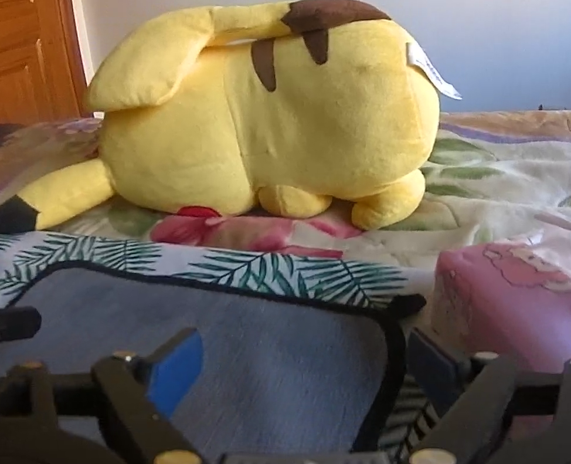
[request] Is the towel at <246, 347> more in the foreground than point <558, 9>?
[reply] yes
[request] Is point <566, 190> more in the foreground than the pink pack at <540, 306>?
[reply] no
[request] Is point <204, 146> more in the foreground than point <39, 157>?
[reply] yes
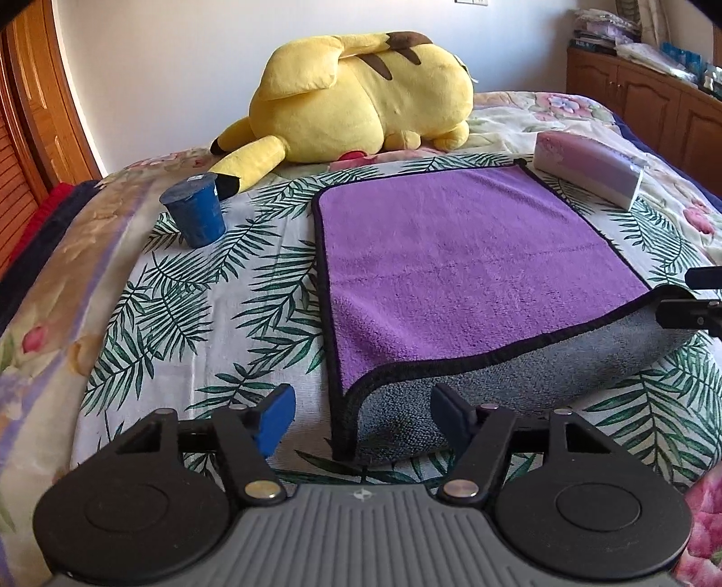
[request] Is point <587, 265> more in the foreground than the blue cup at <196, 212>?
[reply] yes
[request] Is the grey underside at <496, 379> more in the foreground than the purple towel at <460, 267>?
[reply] yes
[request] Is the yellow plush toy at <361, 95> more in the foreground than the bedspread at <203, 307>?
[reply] no
